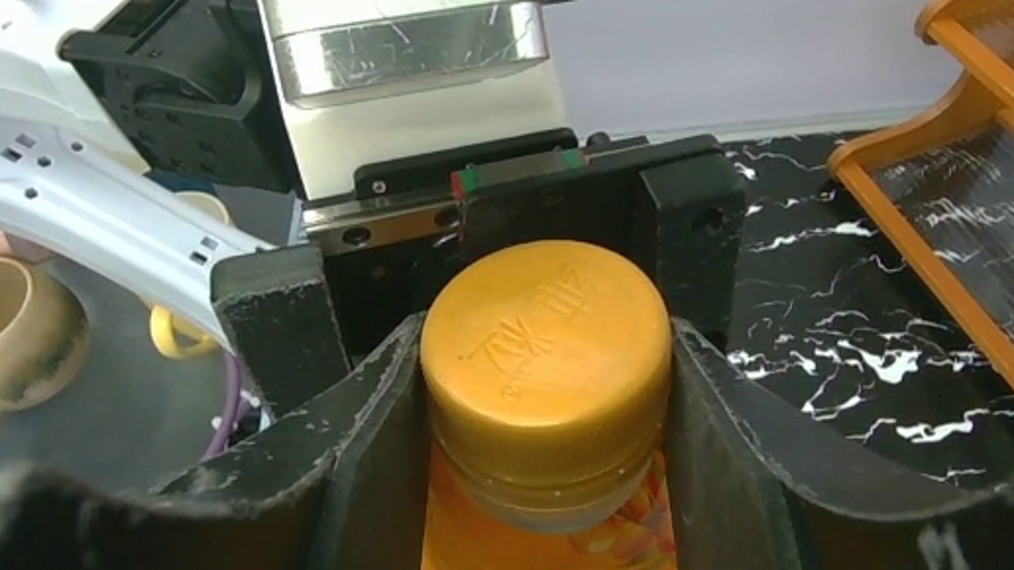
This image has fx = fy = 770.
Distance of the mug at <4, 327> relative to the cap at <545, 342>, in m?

About 0.593 metres.

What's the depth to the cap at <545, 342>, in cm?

Roughly 11.4 centimetres from the viewpoint.

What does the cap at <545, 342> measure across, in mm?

About 36 millimetres.

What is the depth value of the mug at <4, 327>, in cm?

The camera is 54.9 centimetres from the mug at <4, 327>.

